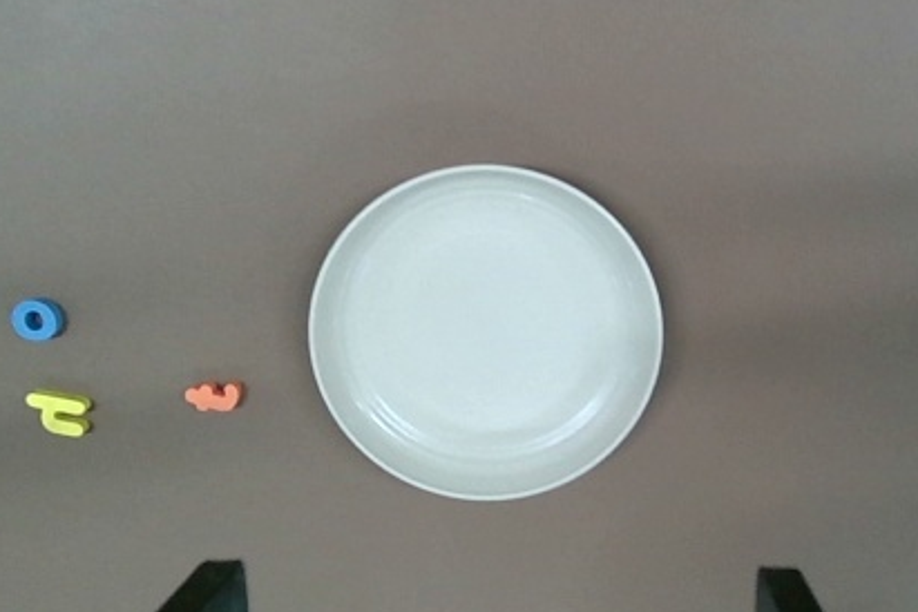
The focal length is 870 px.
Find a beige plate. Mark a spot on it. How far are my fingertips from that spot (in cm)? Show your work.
Where the fingertips would meet: pixel (509, 586), depth: about 16.4 cm
Beige plate: pixel (488, 333), depth: about 50.7 cm
Forward = object depth - fingertip depth = 50.7 - 16.4 = 34.3 cm
Right of the fingertips: about -3.5 cm
Down from the fingertips: about -2.3 cm
Straight-line distance = sqrt(forward^2 + right^2 + down^2) = sqrt(34.3^2 + (-3.5)^2 + (-2.3)^2) = 34.6 cm
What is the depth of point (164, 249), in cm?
49.2
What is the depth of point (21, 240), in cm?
48.8
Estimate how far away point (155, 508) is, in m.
0.533
